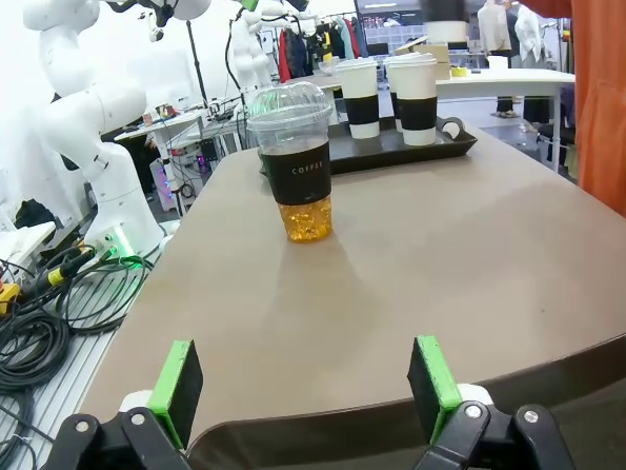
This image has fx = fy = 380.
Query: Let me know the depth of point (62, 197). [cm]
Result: 282.6
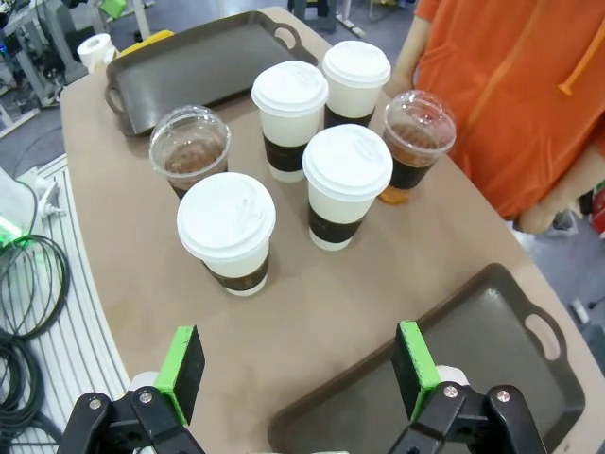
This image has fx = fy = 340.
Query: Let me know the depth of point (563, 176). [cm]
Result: 48.1
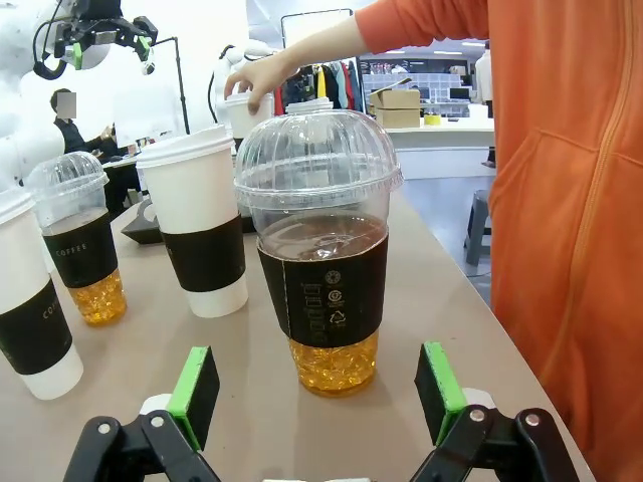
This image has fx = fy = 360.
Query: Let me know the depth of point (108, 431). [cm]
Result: 7.9
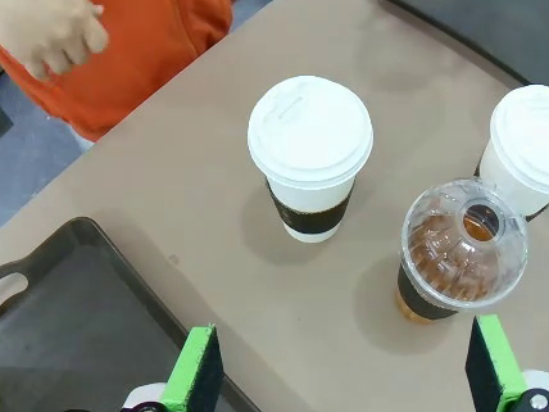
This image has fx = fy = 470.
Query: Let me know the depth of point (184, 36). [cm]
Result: 59.6
